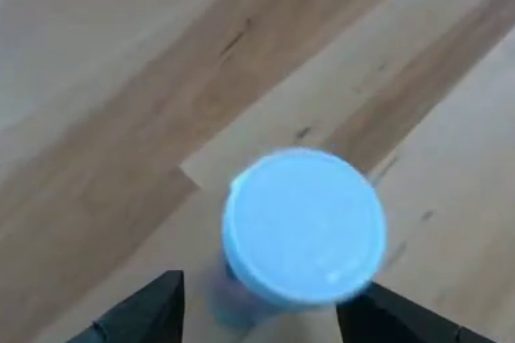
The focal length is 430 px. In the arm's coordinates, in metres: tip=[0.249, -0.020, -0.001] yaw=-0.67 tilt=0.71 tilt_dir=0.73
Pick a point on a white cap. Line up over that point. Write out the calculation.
White cap: at (305, 228)
Going straight down, the gripper lands at: (268, 293)
Error right in the image ≈ -0.005 m, ignoring height (the point only appears right of the landing spot because of the viewpoint)
Error up in the image ≈ 0.001 m
Image right, in the arm's axes = (cos(yaw), sin(yaw)) = (cos(-0.67), sin(-0.67)) = (0.784, -0.621)
Image up, in the arm's axes = (-sin(yaw), cos(yaw)) = (0.621, 0.784)
Move = error right × image right + error up × image up = -0.005 × (0.784, -0.621) + 0.001 × (0.621, 0.784) = (-0.003, 0.004) m
New position = tip + move = (0.249, -0.020) + (-0.003, 0.004) = (0.246, -0.016) m
Length of the move = √((-0.003)² + 0.004²) = 0.005 m
Already lined up (within 0.02 m)? 0.005 < 0.02, so yes
